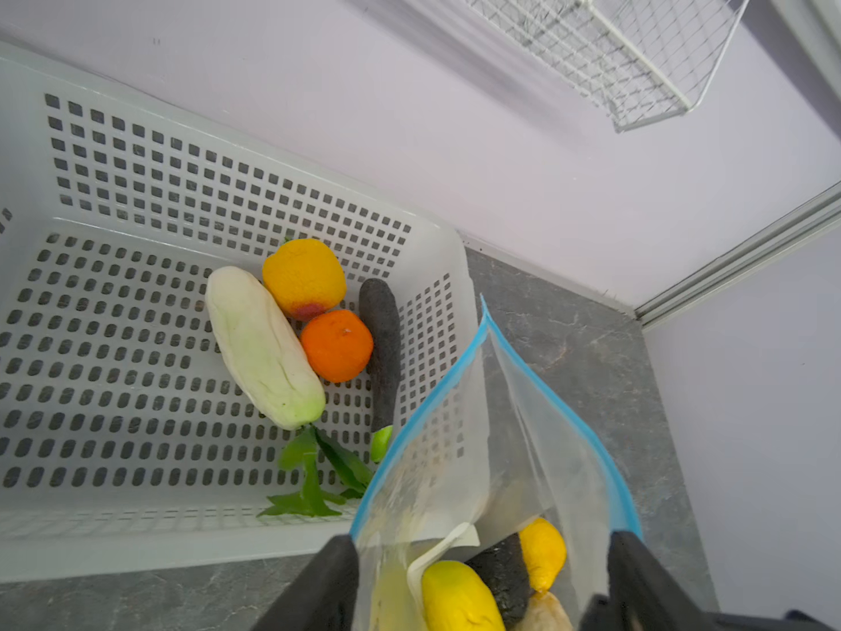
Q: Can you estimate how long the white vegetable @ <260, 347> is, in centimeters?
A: 13
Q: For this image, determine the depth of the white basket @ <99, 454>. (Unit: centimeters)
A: 25
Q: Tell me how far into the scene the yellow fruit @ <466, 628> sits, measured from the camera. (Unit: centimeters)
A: 25
